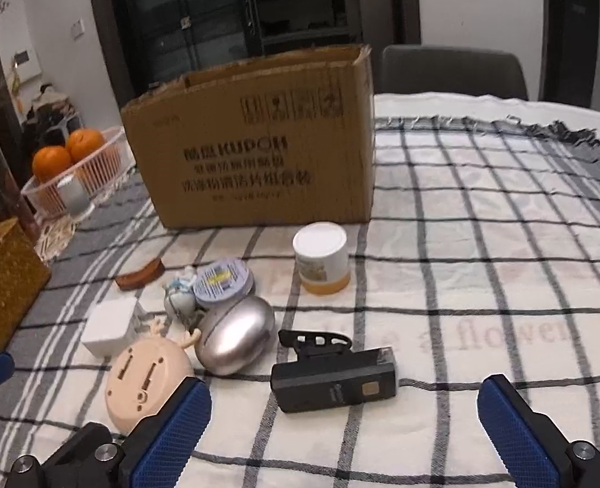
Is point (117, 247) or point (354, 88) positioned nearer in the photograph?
point (354, 88)

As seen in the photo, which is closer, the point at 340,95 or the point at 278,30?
the point at 340,95

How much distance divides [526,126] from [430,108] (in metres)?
0.19

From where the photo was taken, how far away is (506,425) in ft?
0.25

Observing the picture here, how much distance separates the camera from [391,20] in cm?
137.9

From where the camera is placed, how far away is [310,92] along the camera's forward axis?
0.24m

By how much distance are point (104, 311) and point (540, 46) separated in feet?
5.91

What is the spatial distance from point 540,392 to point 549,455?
5.49 inches

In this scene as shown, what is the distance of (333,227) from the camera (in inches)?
10.02

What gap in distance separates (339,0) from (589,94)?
255.8 centimetres

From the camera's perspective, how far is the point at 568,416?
13.5cm

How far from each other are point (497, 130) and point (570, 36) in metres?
3.17

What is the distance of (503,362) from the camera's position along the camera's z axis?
0.585ft

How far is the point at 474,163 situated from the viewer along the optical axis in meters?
0.38

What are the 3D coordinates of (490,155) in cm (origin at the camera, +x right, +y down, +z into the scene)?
(25.1, -12.7, 39.9)

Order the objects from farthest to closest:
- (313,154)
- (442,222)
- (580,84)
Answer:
(580,84) > (442,222) > (313,154)

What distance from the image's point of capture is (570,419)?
0.13 meters

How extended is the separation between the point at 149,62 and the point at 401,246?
73.61 inches

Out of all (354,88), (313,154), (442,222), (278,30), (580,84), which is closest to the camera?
(354,88)

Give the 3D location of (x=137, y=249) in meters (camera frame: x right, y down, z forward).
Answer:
(-0.188, 0.002, 0.363)

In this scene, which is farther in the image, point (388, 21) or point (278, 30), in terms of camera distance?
point (278, 30)

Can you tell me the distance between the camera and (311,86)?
237 mm

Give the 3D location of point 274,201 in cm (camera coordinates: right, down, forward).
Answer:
(-2.4, -3.9, 31.5)
